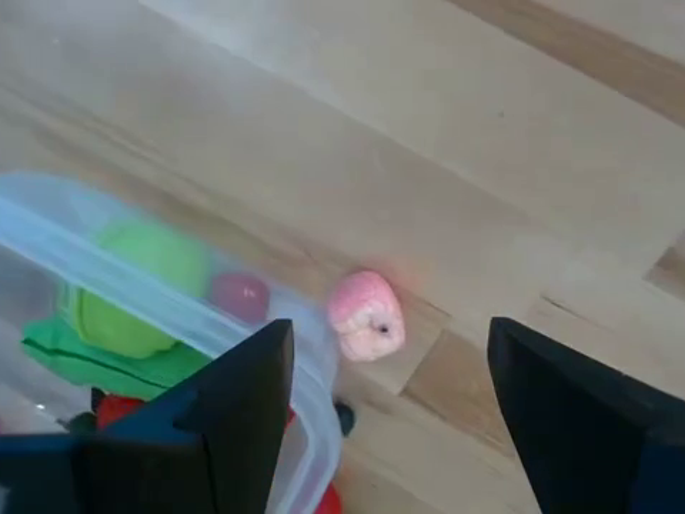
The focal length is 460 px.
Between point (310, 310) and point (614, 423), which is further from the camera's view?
point (310, 310)

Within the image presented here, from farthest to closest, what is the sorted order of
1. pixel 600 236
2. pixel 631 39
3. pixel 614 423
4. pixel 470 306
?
pixel 470 306
pixel 600 236
pixel 631 39
pixel 614 423

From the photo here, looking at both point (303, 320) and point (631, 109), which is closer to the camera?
point (631, 109)

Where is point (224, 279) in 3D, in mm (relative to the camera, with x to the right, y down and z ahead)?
(-47, 9, 186)

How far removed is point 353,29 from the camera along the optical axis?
148 millimetres

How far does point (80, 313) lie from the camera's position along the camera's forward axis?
16.4 centimetres

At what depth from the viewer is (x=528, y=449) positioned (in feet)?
0.279

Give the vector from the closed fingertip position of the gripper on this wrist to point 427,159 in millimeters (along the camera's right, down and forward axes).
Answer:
(16, -52, 47)

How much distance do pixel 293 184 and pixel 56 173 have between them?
0.361 ft

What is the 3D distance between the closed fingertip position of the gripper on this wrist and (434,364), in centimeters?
8.1

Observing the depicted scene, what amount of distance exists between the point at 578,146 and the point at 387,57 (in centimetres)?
6.6

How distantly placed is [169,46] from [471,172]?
0.117 meters

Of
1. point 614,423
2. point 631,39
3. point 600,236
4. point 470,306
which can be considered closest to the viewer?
point 614,423

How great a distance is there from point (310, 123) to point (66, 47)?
103 mm

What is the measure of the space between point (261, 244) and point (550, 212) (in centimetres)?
10.7

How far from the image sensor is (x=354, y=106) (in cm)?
15.7

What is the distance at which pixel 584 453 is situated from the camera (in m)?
0.068

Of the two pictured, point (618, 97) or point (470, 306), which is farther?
point (470, 306)

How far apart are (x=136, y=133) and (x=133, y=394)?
0.339ft

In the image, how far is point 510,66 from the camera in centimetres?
13.9

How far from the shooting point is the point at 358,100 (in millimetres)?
156

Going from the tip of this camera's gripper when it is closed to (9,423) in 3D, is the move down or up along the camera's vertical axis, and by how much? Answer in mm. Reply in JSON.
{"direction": "down", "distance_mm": 80}

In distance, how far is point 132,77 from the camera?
17.7 cm

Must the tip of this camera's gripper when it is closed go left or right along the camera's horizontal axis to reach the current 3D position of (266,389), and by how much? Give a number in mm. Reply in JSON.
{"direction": "left", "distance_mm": 27}

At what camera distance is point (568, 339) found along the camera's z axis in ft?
0.536

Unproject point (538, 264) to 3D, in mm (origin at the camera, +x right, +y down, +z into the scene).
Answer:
(68, 3, 157)

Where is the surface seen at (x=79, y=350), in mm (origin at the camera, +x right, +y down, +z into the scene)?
(-103, 37, 182)
